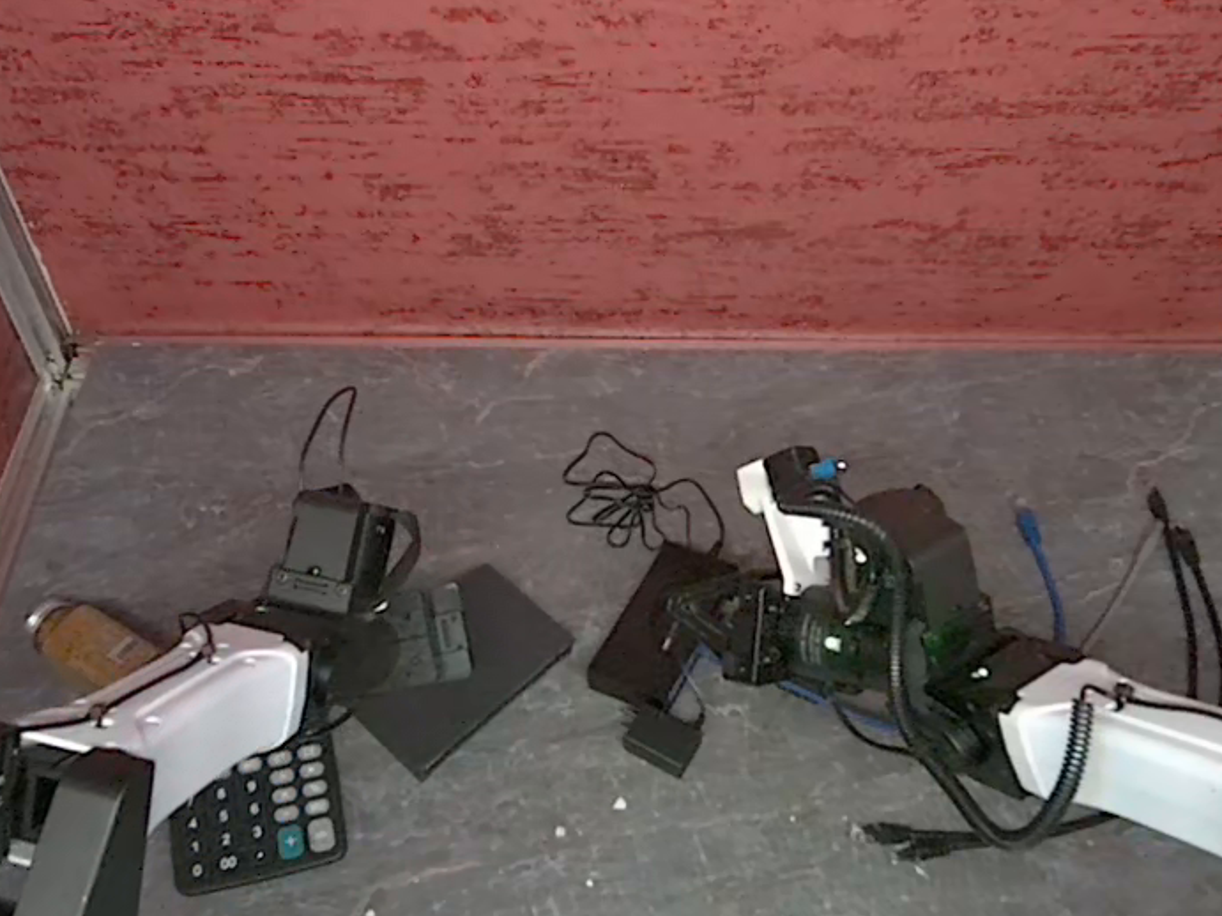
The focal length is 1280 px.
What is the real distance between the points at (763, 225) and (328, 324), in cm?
43.6
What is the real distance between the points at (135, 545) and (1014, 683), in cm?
74.7
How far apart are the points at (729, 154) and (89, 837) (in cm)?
80.7
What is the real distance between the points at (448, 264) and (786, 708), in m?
0.512
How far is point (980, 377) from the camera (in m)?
1.233
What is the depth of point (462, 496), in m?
1.128
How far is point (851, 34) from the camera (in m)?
1.007
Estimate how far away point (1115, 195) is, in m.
1.140
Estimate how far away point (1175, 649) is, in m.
1.034
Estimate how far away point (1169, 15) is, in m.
1.006
